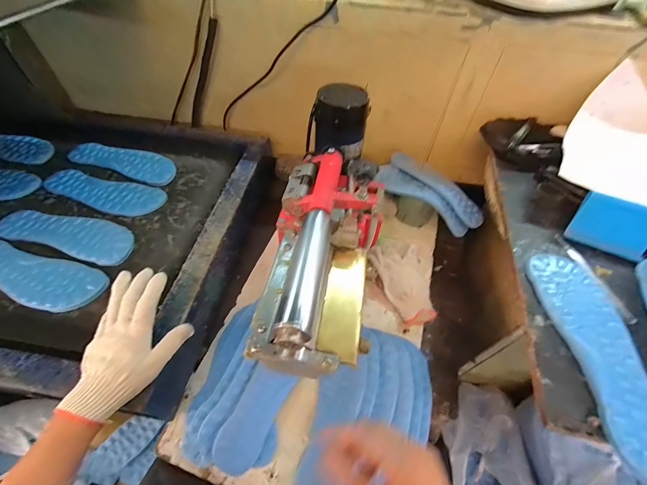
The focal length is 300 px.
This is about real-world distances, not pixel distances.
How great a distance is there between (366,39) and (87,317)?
660 mm

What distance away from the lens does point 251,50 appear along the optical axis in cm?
60.4

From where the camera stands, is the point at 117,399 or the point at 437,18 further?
the point at 437,18

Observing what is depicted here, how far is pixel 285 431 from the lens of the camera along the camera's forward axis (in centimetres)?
44.0

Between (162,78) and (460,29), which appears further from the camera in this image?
(162,78)

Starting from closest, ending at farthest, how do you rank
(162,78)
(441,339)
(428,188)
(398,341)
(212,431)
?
(212,431) < (398,341) < (441,339) < (428,188) < (162,78)

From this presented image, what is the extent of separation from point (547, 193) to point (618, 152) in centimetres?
12.9

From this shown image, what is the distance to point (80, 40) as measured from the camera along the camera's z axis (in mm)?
688

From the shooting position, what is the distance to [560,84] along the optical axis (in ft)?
1.842

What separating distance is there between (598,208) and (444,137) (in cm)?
32.8

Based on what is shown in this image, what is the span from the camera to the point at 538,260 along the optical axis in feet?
1.418

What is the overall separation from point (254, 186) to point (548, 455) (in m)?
0.843

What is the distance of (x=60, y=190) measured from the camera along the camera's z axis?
587 millimetres

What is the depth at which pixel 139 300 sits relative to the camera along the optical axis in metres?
0.378

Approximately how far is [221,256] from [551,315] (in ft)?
1.649

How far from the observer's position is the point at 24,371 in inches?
14.99

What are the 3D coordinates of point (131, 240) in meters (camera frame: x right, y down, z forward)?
(-0.332, -0.003, 0.517)

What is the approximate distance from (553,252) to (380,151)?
0.427 m

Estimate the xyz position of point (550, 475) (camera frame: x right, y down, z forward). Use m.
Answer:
(0.469, 0.481, 0.617)

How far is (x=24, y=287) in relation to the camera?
0.447 metres

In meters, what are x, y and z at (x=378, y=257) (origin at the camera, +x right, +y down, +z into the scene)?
(0.108, 0.030, 0.594)

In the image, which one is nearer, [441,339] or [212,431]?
[212,431]

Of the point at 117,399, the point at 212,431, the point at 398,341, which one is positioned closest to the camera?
the point at 117,399
